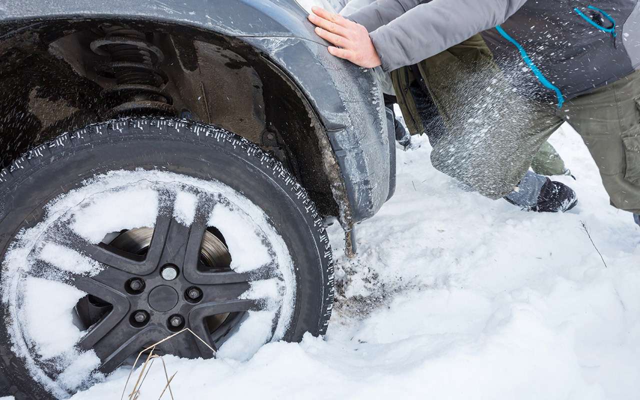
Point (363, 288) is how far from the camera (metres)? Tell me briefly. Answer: Maybe 1.53 metres.
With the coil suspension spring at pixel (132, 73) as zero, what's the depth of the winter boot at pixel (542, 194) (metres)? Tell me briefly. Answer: By about 0.77 metres.
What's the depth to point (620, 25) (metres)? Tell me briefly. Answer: Maybe 1.36 metres.
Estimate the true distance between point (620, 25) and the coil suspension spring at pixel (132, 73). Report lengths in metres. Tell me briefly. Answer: Approximately 1.20 metres.
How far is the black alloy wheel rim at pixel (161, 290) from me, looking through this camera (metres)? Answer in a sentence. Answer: It's 1.06 metres away.
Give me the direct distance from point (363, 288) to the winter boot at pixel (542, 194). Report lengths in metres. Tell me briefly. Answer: Roughly 0.82 metres in a straight line.
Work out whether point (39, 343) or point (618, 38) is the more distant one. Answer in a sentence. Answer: My answer is point (618, 38).
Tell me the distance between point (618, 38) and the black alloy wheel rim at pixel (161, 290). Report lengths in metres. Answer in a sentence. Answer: I get 1.27 metres.
